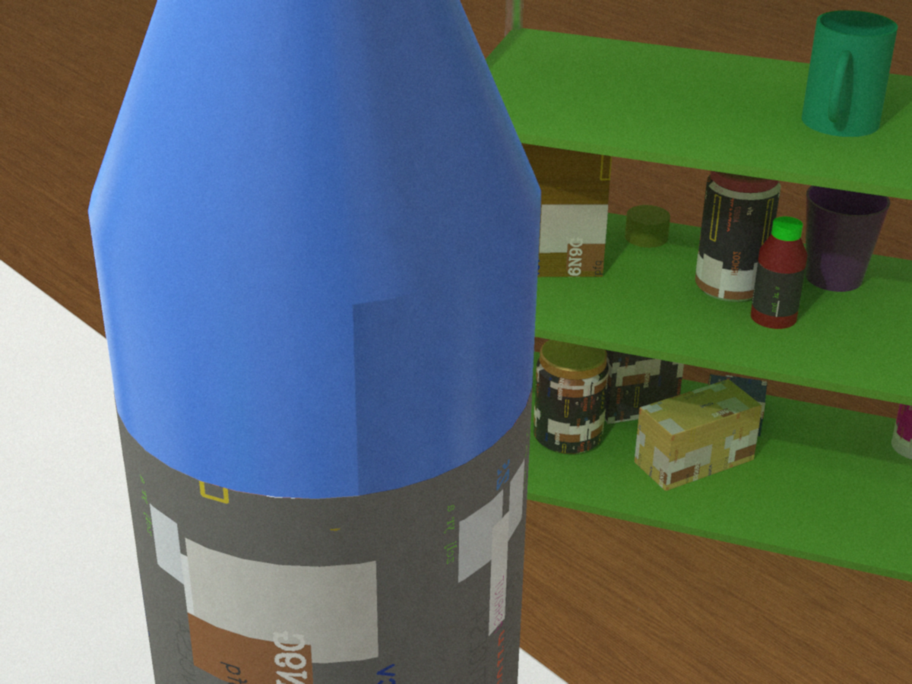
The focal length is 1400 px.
Query: Could you estimate how far the surface at <204, 132> is from the camera? Roughly is fine. Use a full sentence.
Result: The surface at <204, 132> appears at a camera distance of 205 mm.
Query: What depth would a depth sensor at the camera report for the surface at <653, 118>? Roughly is fine. Use a full sentence.
Result: The image puts the surface at <653, 118> at a depth of 1399 mm.
Query: hey which is further back, the surface at <224, 177> or the surface at <158, 492>
Use a full sentence.
Result: Out of the surface at <224, 177> and the surface at <158, 492>, the one further from the camera is the surface at <158, 492>.
Query: Am I right that the surface at <425, 320> is closer to the camera than the surface at <527, 460>, or not?
Result: yes
Query: How far are the surface at <425, 320> and the surface at <204, 132> from each other? Roughly is fine. Use a full sentence.
Result: The straight-line distance between the surface at <425, 320> and the surface at <204, 132> is 43 mm.
Query: What's the range from the camera to the surface at <531, 568>? Roughly is fine. Use a full sentence.
Result: By my estimate, the surface at <531, 568> is 1495 mm from the camera.
Query: Calculate the distance from the surface at <531, 568> to the surface at <527, 460>. Roughly is fine. Use a full sentence.
Result: The surface at <531, 568> and the surface at <527, 460> sit about 1257 mm from each other.
